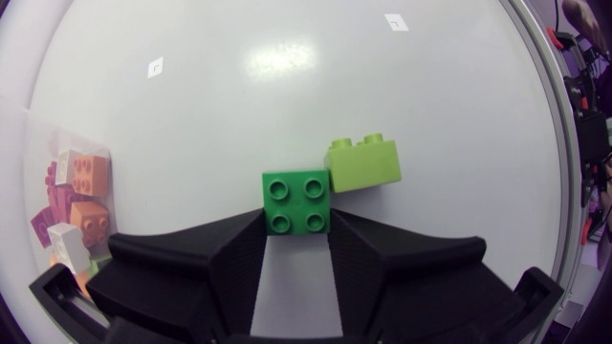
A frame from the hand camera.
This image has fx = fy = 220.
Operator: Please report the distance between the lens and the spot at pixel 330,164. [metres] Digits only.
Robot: 0.094
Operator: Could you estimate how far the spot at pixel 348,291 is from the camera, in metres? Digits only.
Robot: 0.065
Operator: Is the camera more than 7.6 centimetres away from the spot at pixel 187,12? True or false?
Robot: True
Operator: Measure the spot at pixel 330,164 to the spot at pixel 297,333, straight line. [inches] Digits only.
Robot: 4.6
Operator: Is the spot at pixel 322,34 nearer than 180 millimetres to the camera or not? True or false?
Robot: True
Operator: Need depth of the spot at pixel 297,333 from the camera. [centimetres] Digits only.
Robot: 11.0
